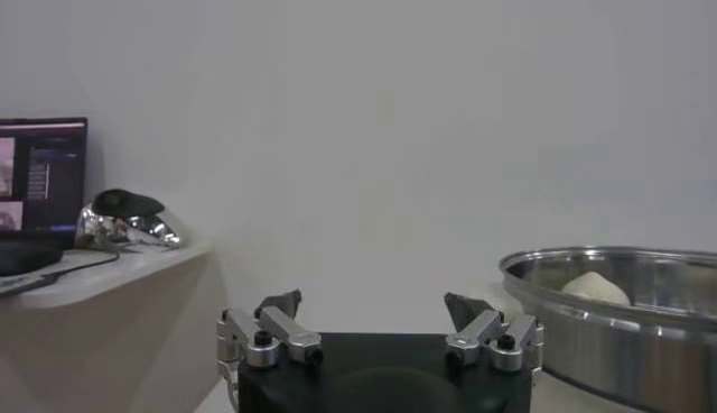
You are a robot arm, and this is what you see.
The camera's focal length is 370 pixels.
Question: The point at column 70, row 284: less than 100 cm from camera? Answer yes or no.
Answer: Yes.

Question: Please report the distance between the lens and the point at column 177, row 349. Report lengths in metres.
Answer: About 0.776 m.

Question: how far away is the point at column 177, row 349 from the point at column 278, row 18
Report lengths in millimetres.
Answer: About 707 mm.

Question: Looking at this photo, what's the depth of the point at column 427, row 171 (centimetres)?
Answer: About 69.9 cm.

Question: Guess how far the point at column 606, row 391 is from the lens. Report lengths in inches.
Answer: About 10.9 in.

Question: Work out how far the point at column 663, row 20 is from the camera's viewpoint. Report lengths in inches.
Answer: About 25.4 in.

